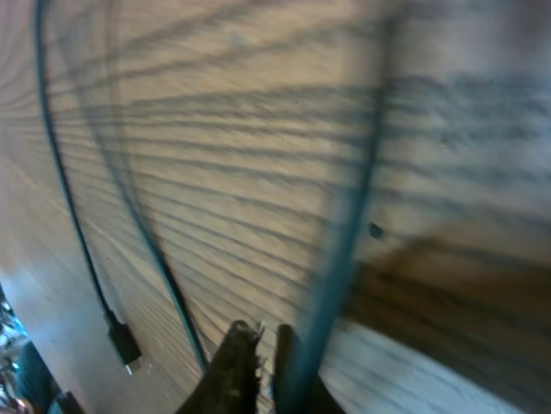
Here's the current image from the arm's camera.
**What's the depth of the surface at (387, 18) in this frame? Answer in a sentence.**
Along the camera's viewing axis, the surface at (387, 18) is 6.9 centimetres out.

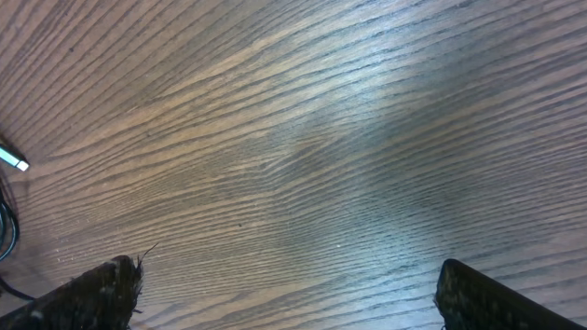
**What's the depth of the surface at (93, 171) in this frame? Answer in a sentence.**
Along the camera's viewing axis, the surface at (93, 171) is 25.9 centimetres out.

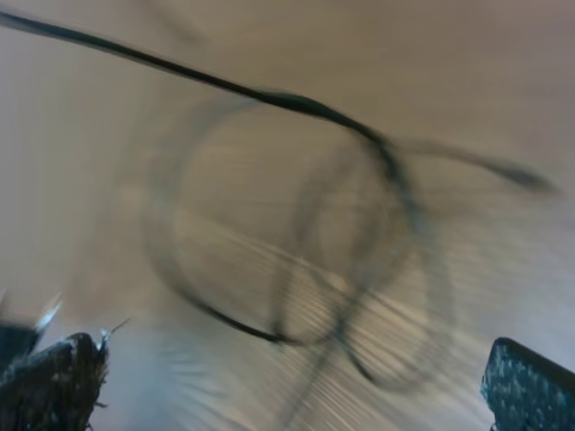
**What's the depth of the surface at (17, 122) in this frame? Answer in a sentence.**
Along the camera's viewing axis, the surface at (17, 122) is 82.3 centimetres out.

